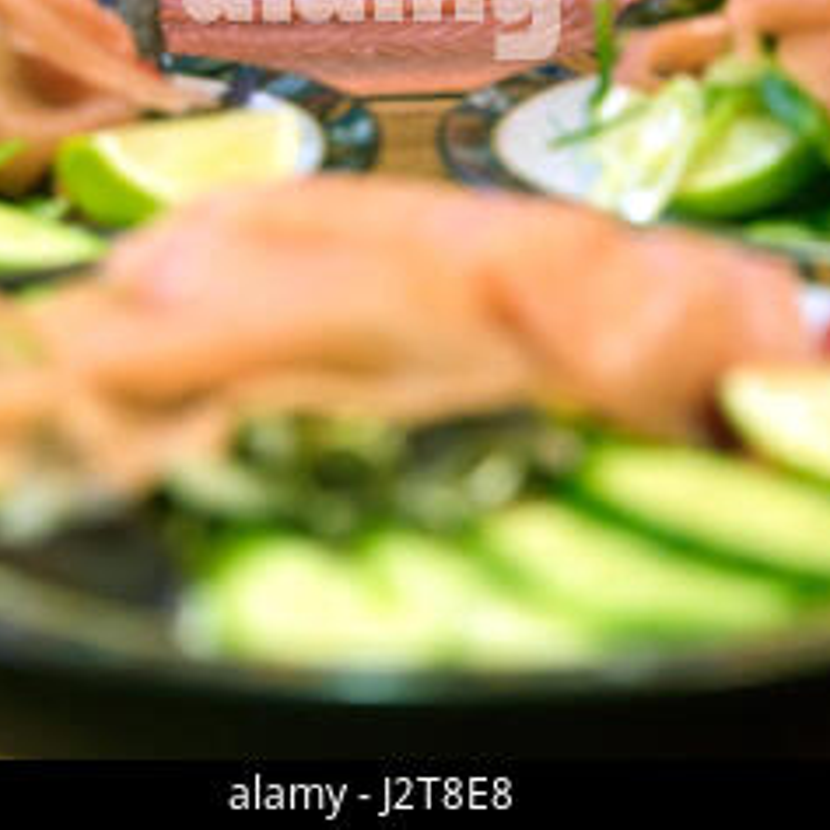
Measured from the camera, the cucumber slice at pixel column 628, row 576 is 61.1 cm away.
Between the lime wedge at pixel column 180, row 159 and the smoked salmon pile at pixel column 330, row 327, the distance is 18.3 cm.
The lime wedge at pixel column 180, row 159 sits 81.7 cm from the camera.
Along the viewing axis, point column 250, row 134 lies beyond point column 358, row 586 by 23.4 cm.
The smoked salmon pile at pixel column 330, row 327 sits 63.9 cm from the camera.
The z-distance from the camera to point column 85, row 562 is 61.8 cm.
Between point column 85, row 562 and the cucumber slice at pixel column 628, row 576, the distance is 9.7 cm.
